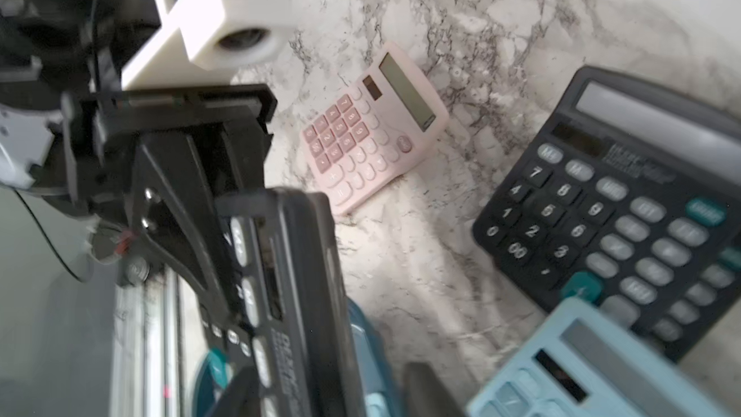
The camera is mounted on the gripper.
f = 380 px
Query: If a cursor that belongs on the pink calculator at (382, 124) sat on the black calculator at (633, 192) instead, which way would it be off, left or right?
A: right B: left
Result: A
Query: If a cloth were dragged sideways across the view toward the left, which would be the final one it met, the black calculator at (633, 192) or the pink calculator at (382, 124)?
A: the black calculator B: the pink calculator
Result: B
